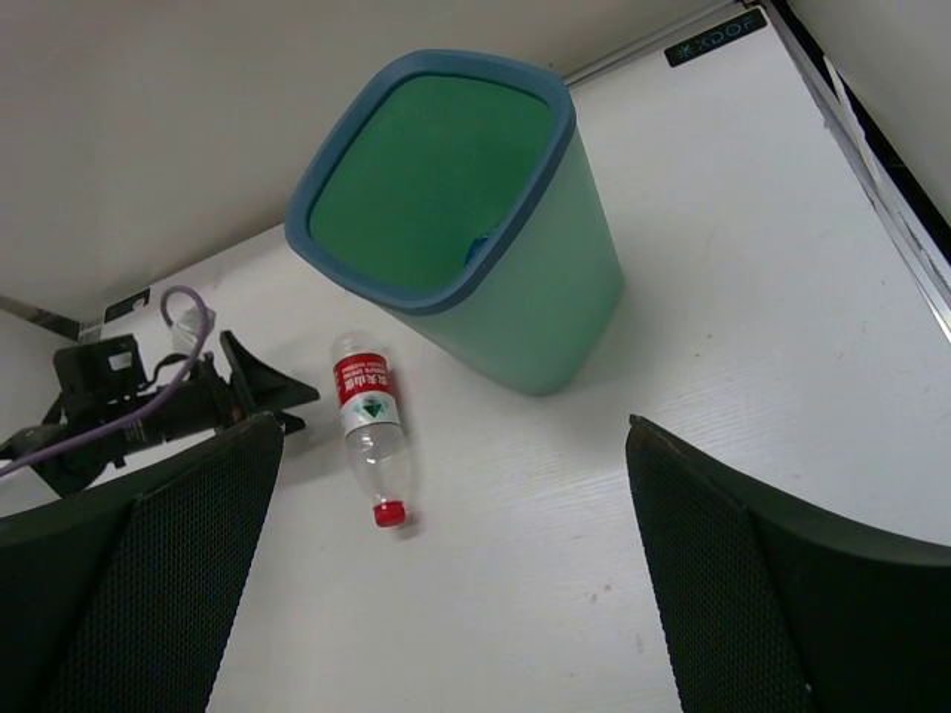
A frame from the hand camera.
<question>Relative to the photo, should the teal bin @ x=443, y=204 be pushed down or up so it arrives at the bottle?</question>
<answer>Down</answer>
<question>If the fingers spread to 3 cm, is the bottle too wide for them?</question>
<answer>Yep</answer>
